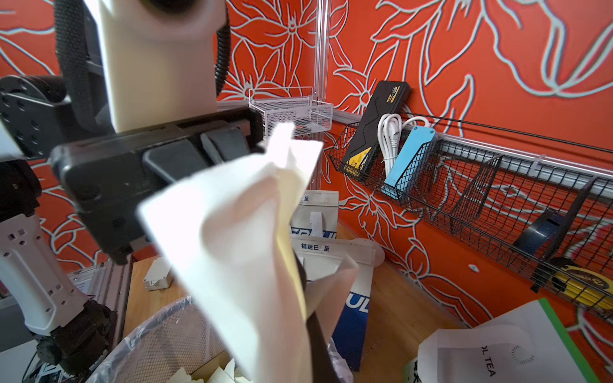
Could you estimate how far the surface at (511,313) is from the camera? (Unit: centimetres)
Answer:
29.4 centimetres
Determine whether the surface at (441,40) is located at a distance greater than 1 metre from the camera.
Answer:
no
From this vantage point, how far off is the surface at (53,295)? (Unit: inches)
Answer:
14.3 inches
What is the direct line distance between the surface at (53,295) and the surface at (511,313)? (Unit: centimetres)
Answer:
71.1 centimetres
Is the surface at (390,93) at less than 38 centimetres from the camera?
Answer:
no
